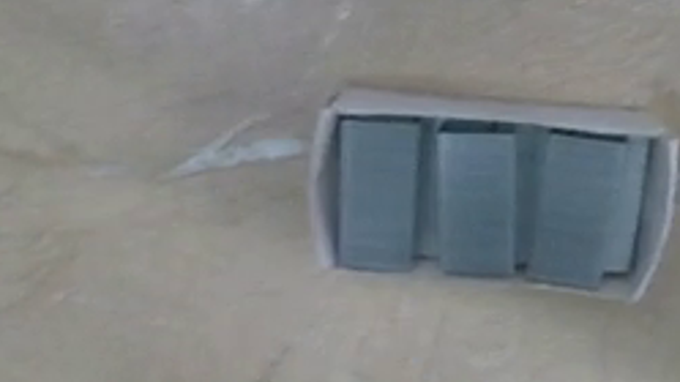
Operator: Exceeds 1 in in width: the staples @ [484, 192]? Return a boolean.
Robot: False
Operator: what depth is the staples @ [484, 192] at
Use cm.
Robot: Approximately 17.7 cm.
